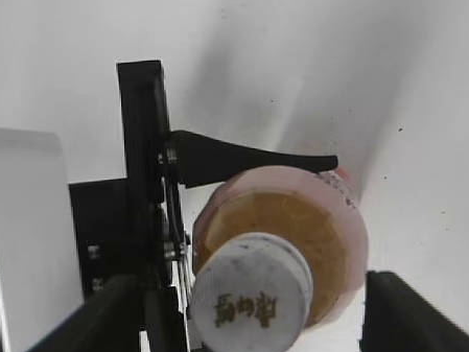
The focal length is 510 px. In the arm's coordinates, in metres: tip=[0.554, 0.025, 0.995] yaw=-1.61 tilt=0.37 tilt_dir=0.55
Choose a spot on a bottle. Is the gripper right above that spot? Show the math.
Bottle: at (323, 230)
Where the gripper would land: (252, 312)
Gap right in the image ≈ 0.015 m
Gap up in the image ≈ 0.018 m
Image right, in the arm's axes = (cos(yaw), sin(yaw)) = (cos(-1.61), sin(-1.61)) = (-0.039, -0.999)
Image up, in the arm's axes = (-sin(yaw), cos(yaw)) = (0.999, -0.039)
Move = gap right × image right + gap up × image up = 0.015 × (-0.039, -0.999) + 0.018 × (0.999, -0.039) = (0.017, -0.016) m
New position = tip + move = (0.554, 0.025) + (0.017, -0.016) = (0.571, 0.009) m
Length of the move = √(0.017² + (-0.016)²) = 0.023 m
Lined up (within 0.02 m)? 0.023 ≥ 0.02, so no
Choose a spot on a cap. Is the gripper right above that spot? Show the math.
Cap: at (250, 296)
Where the gripper would land: (252, 312)
Gap right in the image ≈ 0.003 m
Gap up in the image ≈ 0.010 m
Image right, in the arm's axes = (cos(yaw), sin(yaw)) = (cos(-1.61), sin(-1.61)) = (-0.039, -0.999)
Image up, in the arm's axes = (-sin(yaw), cos(yaw)) = (0.999, -0.039)
Move = gap right × image right + gap up × image up = 0.003 × (-0.039, -0.999) + 0.010 × (0.999, -0.039) = (0.010, -0.003) m
New position = tip + move = (0.554, 0.025) + (0.010, -0.003) = (0.564, 0.022) m
Length of the move = √(0.010² + (-0.003)²) = 0.010 m
Lined up (within 0.02 m)? 0.010 < 0.02, so yes
